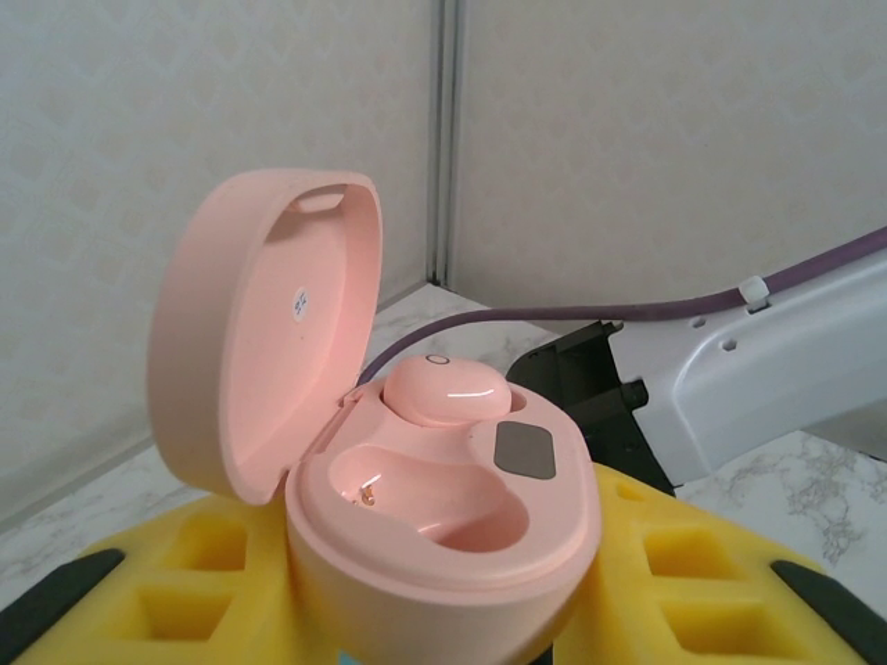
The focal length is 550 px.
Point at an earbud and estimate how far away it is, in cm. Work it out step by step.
Pixel: (435, 391)
Edge pixels: (384, 390), (510, 390)
Apparent size = 510 − 384 = 126 px
Actual size ≈ 2.2 cm
Depth = focal length × actual size / apparent size = 550 × 2.2 / 126 = 9.6 cm
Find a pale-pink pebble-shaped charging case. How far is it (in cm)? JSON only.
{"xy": [453, 561], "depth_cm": 5.3}
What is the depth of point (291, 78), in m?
0.583
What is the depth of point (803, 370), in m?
0.201
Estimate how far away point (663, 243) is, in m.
0.715
